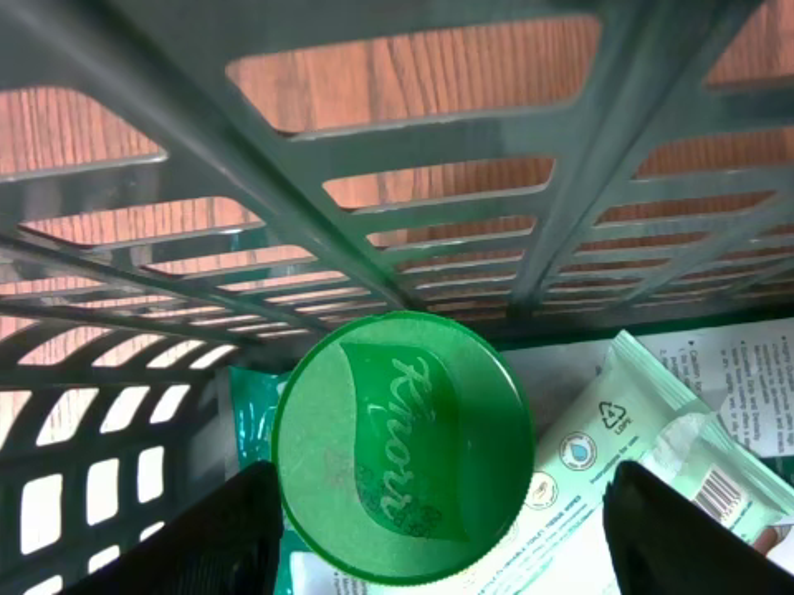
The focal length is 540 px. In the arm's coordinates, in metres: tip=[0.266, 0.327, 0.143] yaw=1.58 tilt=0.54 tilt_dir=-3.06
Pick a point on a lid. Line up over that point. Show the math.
Lid: at (401, 440)
Where the gripper would land: (443, 446)
Offset right in the picture ≈ -0.011 m
Offset up in the picture ≈ 0.001 m
Picture right, in the arm's axes = (cos(yaw), sin(yaw)) = (cos(1.58), sin(1.58)) = (-0.009, 1.000)
Picture up, in the arm's axes = (-sin(yaw), cos(yaw)) = (-1.000, -0.009)
Move = offset right × picture right + offset up × picture up = -0.011 × (-0.009, 1.000) + 0.001 × (-1.000, -0.009) = (-0.001, -0.011) m
New position = tip + move = (0.266, 0.327) + (-0.001, -0.011) = (0.265, 0.316) m
Length of the move = √((-0.001)² + (-0.011)²) = 0.011 m
Lined up before the move (within 0.02 m)? 0.011 < 0.02, so yes
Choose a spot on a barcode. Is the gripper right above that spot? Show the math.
Barcode: at (718, 498)
Where the gripper would land: (443, 446)
Offset right in the picture ≈ 0.095 m
Offset up in the picture ≈ -0.029 m
Picture right, in the arm's axes = (cos(yaw), sin(yaw)) = (cos(1.58), sin(1.58)) = (-0.009, 1.000)
Picture up, in the arm's axes = (-sin(yaw), cos(yaw)) = (-1.000, -0.009)
Move = offset right × picture right + offset up × picture up = 0.095 × (-0.009, 1.000) + (-0.029) × (-1.000, -0.009) = (0.028, 0.095) m
New position = tip + move = (0.266, 0.327) + (0.028, 0.095) = (0.294, 0.422) m
Length of the move = √(0.028² + 0.095²) = 0.099 m
Lined up (within 0.02 m)? 0.099 ≥ 0.02, so no
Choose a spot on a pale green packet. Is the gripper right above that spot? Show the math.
Pale green packet: at (695, 456)
Where the gripper would land: (443, 446)
Offset right in the picture ≈ 0.088 m
Offset up in the picture ≈ -0.015 m
Picture right, in the arm's axes = (cos(yaw), sin(yaw)) = (cos(1.58), sin(1.58)) = (-0.009, 1.000)
Picture up, in the arm's axes = (-sin(yaw), cos(yaw)) = (-1.000, -0.009)
Move = offset right × picture right + offset up × picture up = 0.088 × (-0.009, 1.000) + (-0.015) × (-1.000, -0.009) = (0.014, 0.088) m
New position = tip + move = (0.266, 0.327) + (0.014, 0.088) = (0.280, 0.415) m
Length of the move = √(0.014² + 0.088²) = 0.089 m
Lined up (within 0.02 m)? 0.089 ≥ 0.02, so no
